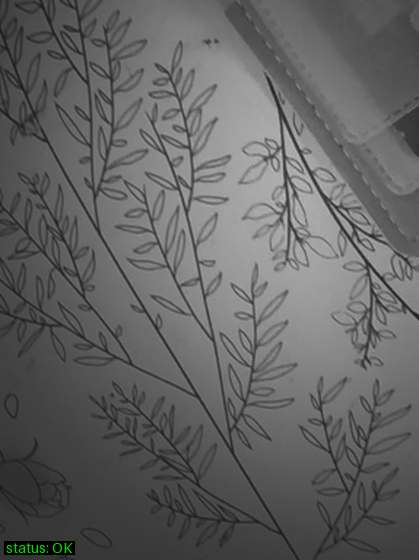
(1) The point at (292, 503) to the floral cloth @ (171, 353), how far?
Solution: about 4.6cm
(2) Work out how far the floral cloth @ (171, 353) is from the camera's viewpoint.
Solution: about 12.7cm
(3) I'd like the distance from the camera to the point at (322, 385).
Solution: about 12.4cm
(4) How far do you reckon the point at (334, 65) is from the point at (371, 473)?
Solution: about 8.6cm
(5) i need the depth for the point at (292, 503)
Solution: about 13.1cm
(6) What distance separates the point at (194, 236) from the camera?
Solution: about 12.1cm
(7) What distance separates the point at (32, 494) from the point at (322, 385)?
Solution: about 7.7cm
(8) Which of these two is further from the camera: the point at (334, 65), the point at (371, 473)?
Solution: the point at (371, 473)
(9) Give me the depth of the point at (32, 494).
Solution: about 14.1cm
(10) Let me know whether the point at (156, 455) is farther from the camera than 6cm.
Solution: yep
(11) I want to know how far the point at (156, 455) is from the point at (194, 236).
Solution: about 5.3cm
